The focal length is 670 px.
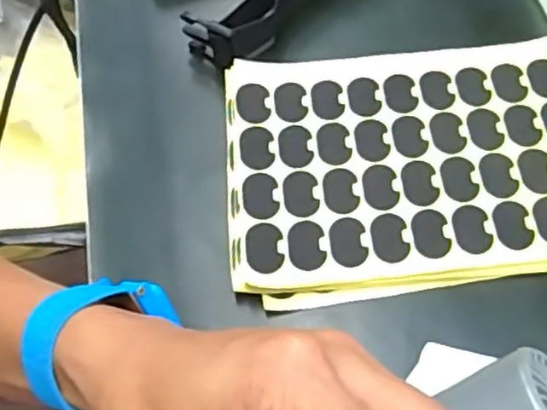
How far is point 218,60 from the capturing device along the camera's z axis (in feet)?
1.407

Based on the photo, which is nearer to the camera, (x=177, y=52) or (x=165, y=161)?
(x=165, y=161)

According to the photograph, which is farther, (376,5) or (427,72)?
(376,5)

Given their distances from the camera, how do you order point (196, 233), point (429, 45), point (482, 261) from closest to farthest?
point (482, 261), point (196, 233), point (429, 45)

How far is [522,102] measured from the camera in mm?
391

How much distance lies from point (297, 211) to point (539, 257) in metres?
0.130

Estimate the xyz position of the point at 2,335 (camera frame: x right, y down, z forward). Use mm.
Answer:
(-100, 49, 258)

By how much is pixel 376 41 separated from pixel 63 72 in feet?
1.586

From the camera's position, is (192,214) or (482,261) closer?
(482,261)

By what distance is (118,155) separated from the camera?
40.6 cm

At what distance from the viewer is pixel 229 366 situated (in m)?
0.181

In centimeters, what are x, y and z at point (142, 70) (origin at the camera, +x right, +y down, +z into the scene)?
(-8.4, -8.7, 45.0)

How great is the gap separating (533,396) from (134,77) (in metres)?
0.317

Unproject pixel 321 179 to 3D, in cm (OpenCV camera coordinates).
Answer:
(2.7, -1.4, 37.5)

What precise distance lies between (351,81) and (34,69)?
0.505 metres

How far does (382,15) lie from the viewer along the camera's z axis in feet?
1.474

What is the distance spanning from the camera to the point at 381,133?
0.389 m

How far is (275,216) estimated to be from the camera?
0.362 metres

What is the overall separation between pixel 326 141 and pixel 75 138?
48.7 cm

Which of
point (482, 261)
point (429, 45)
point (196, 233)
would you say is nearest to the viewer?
point (482, 261)

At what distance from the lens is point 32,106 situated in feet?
2.574

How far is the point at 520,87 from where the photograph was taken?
397 mm

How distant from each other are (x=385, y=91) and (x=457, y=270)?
124 millimetres
